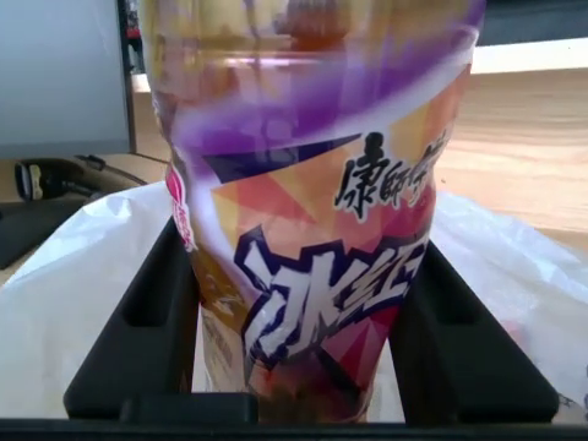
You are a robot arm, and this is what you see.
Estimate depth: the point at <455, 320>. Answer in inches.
3.4 inches
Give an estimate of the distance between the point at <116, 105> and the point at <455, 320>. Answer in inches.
15.6 inches
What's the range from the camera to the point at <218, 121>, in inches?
2.4 inches
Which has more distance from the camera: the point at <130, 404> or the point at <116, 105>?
the point at <116, 105>
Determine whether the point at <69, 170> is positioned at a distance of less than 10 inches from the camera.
nope
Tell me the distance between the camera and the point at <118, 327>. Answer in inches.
2.9 inches
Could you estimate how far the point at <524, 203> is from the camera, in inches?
16.5 inches
